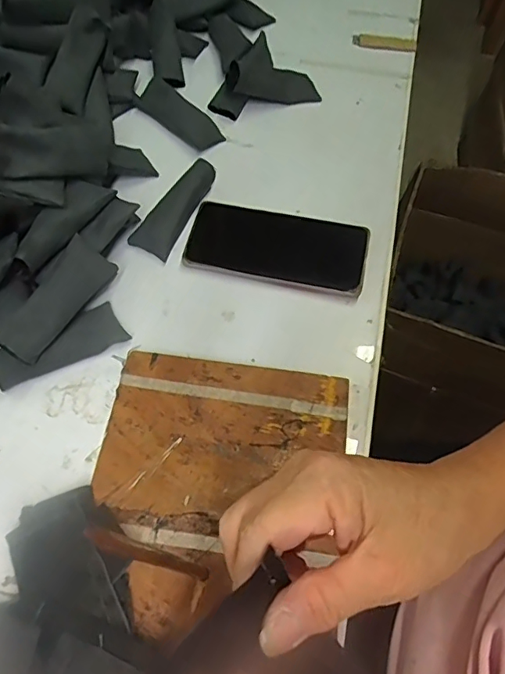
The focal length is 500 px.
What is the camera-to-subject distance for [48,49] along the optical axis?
50.8 cm

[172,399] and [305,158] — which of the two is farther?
[305,158]

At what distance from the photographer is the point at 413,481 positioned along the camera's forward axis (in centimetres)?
20.5

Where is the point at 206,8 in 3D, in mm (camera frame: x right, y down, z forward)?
(-55, -399, 612)

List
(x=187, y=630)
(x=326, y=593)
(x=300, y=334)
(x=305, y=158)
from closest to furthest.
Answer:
(x=326, y=593) → (x=187, y=630) → (x=300, y=334) → (x=305, y=158)

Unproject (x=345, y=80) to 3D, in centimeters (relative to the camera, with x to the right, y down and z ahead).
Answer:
(10.8, -29.8, 58.6)

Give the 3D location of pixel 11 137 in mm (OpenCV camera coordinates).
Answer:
(-181, -150, 379)

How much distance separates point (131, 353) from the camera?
1.331 feet

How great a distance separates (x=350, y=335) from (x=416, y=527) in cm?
25.1

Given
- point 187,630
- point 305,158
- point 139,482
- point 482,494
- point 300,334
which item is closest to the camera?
point 482,494

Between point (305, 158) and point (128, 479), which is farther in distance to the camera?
point (305, 158)

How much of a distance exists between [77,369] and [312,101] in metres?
0.390

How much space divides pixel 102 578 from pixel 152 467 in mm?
76

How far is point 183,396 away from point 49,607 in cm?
16.0

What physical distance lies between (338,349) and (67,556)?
25.4cm

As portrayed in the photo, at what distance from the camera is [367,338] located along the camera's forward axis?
43.0 cm

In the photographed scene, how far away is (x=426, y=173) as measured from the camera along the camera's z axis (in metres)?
0.917

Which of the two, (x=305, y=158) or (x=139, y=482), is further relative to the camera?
(x=305, y=158)

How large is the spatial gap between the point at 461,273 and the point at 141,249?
817 mm

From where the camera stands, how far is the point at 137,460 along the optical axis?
0.364 metres

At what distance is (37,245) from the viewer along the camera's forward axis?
378 millimetres

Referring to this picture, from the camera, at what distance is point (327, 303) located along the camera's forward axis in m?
0.443

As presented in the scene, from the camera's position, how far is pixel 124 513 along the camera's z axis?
34.6 centimetres
